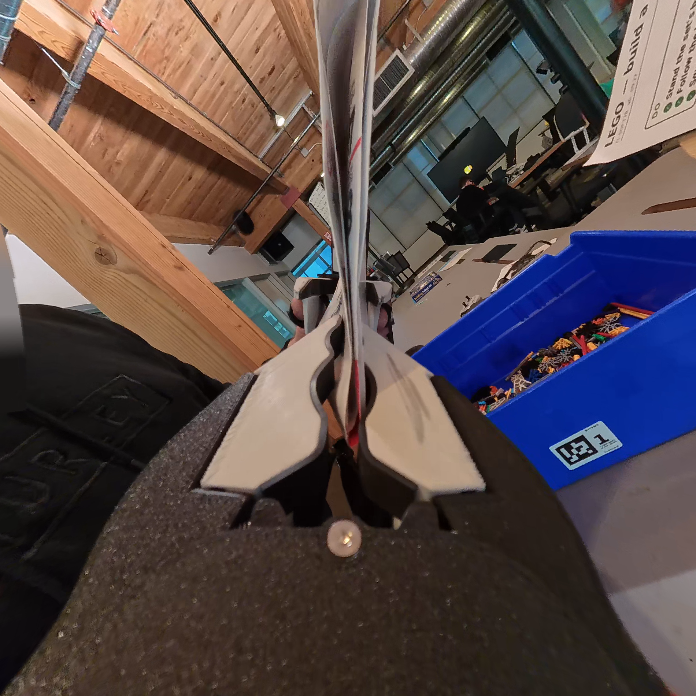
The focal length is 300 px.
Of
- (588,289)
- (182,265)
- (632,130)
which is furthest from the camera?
(182,265)

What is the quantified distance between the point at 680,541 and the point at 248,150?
16.095 feet

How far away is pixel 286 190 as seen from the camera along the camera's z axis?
4.921 m

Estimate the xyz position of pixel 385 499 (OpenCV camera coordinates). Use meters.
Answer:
(0.009, 0.037, 0.073)

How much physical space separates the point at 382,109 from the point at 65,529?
5.151 metres

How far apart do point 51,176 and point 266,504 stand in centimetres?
90.2

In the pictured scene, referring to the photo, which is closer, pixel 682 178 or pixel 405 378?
pixel 405 378

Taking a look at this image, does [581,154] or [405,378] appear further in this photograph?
[581,154]

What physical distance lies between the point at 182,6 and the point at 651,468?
3.433 metres

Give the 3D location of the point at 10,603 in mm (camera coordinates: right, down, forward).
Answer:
(-169, 128, 147)

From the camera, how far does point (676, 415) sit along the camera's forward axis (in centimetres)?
20.3

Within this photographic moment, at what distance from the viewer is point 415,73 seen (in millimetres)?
3917

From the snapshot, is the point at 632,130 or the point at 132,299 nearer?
the point at 632,130

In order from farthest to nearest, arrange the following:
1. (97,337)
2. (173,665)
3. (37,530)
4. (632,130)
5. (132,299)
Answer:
(132,299) > (97,337) > (632,130) > (37,530) > (173,665)

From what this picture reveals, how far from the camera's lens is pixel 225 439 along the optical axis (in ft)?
0.241

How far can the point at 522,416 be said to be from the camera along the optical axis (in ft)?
0.701

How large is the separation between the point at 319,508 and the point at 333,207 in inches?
15.49

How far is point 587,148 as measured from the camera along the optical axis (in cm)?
239.4

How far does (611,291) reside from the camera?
34.4cm

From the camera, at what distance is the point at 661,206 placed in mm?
440

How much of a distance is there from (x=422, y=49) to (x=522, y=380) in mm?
5159

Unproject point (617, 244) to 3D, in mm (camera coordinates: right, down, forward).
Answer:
(257, -98, 283)

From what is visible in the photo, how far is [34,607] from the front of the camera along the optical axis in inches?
5.92
